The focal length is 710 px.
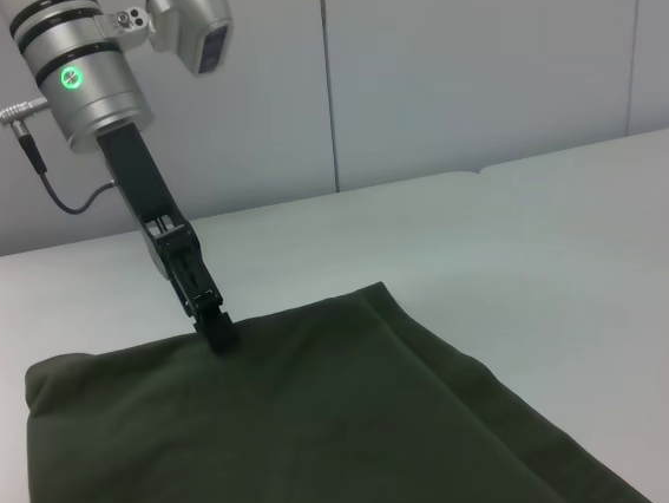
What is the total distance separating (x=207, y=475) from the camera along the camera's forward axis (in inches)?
14.45

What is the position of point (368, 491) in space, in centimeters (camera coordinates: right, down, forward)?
(1.7, 11.7, 34.8)

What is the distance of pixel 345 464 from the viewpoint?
36.8cm

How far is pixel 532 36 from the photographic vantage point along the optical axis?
2.757 feet

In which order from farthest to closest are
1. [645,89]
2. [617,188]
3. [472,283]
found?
[645,89] > [617,188] > [472,283]

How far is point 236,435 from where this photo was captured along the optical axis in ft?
1.294

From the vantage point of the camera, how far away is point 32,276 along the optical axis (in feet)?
2.145

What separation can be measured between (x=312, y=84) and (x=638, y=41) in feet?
1.363

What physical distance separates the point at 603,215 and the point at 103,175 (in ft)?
1.624

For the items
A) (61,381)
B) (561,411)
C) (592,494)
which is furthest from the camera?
(61,381)

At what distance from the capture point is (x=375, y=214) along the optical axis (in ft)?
2.405

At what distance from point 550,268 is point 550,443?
230mm

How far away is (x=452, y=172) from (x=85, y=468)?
0.570 meters

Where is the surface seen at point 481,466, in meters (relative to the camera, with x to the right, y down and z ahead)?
(0.074, 0.108, 0.358)

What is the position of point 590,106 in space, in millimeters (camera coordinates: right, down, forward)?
(317, -179, 899)

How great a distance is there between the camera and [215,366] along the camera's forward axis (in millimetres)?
463

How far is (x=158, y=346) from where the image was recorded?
19.55 inches

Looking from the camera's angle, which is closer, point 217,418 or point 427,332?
point 217,418

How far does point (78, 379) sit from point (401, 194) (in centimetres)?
42.2

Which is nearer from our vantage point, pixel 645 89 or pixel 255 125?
pixel 255 125

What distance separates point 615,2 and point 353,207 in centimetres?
40.7

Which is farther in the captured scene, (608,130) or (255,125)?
(608,130)

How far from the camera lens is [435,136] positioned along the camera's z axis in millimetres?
845
